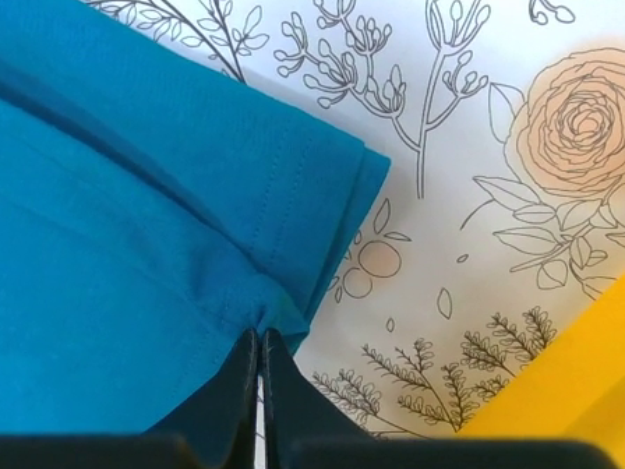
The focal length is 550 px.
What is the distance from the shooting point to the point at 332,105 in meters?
0.154

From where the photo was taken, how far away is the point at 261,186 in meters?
0.157

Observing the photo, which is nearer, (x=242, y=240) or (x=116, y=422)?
(x=242, y=240)

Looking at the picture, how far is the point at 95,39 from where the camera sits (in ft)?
0.489

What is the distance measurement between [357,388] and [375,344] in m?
0.017

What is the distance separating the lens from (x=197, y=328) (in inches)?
6.84

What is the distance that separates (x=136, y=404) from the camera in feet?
0.601

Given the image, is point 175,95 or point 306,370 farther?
point 306,370

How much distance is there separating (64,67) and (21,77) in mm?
14

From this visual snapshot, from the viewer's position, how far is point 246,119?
15.3 centimetres

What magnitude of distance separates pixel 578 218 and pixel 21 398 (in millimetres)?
191

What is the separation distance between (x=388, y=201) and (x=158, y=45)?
0.254ft

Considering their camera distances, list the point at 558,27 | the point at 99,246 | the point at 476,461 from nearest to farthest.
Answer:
the point at 476,461
the point at 558,27
the point at 99,246

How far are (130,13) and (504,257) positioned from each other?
12.6 cm

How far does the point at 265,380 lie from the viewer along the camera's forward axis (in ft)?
0.346

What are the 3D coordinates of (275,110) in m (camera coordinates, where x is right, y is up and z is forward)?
(-0.010, 0.034, 0.152)

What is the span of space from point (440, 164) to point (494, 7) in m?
0.041

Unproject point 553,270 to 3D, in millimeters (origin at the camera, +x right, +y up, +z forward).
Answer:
(69, -11, 164)

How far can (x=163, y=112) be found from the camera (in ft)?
0.502

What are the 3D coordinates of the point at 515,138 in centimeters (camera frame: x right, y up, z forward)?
(5.4, 2.5, 15.4)

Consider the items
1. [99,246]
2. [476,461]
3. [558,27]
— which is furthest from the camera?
[99,246]

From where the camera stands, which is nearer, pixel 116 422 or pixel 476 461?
pixel 476 461

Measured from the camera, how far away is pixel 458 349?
17.2cm
